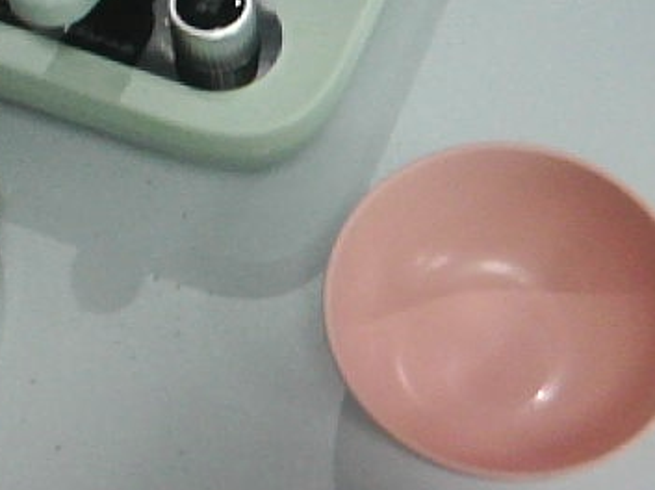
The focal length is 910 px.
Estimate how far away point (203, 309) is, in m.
0.387
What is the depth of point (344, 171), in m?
0.409
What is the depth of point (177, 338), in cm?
38.2
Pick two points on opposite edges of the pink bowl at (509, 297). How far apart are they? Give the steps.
Physical size: about 12.6 cm
Edge pixels: (454, 148), (561, 469)
Size in the image = sqrt((561 - 454)^2 + (469 - 148)^2) = 338 px
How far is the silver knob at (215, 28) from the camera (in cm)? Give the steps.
Physical size: about 3.2 cm
Edge pixels: (172, 34), (257, 24)
Size in the image = sqrt((257 - 172)^2 + (34 - 24)^2) = 86 px
Distance from the camera = focal length * physical size / size in the image = 910 * 3.2 / 86 = 33.9 cm
